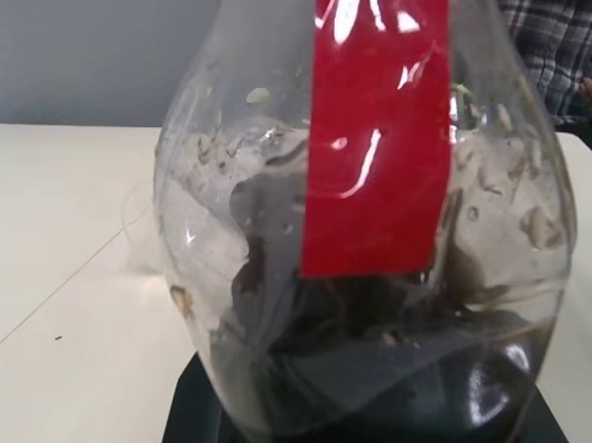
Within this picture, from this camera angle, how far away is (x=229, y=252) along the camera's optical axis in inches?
4.59

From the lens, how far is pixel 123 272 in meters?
0.326

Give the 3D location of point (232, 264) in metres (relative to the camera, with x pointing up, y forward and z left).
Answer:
(-0.011, 0.116, 0.015)

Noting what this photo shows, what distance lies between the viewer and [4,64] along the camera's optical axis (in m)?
0.686

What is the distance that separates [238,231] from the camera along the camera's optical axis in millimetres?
118

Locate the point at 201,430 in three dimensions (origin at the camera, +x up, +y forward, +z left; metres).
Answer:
(-0.028, 0.063, 0.013)

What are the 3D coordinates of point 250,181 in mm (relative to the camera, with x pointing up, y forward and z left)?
(9, 108, 10)

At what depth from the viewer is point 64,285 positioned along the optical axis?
31.4 centimetres

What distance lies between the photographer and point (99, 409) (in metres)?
0.221

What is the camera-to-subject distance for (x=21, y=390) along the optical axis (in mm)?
232

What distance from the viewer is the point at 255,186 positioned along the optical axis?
0.395 feet

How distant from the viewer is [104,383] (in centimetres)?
23.6
